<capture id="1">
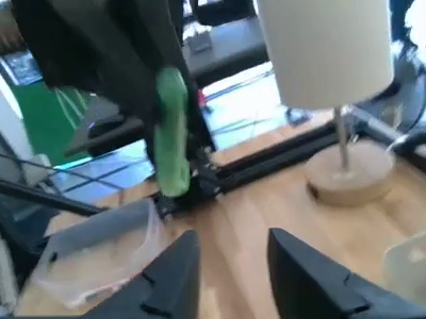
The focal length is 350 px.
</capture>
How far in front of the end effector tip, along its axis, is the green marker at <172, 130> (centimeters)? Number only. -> 4
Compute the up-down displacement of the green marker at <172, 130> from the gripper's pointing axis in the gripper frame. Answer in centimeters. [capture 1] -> up 3
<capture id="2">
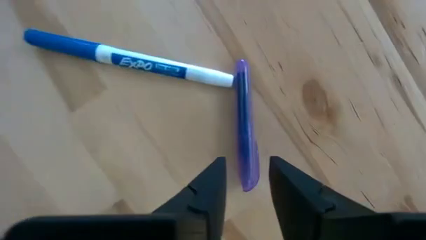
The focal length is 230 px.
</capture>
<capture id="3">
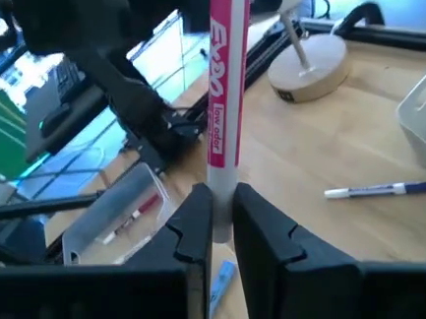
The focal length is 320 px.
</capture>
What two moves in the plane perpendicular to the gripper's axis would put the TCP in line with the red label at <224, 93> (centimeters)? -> left 0 / up 4
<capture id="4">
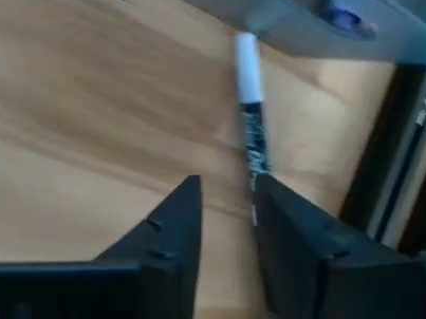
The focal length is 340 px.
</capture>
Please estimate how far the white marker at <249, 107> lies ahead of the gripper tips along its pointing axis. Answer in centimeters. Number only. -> 6
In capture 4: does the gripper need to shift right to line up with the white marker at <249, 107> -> yes
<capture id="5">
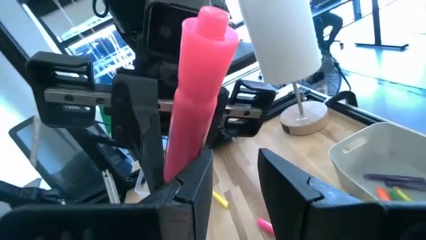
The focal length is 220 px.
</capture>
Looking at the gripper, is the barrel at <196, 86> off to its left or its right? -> left
